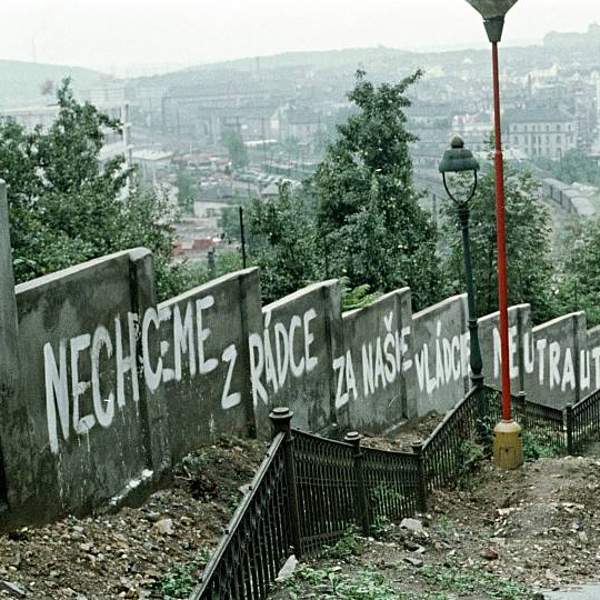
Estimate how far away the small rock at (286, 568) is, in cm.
726.2
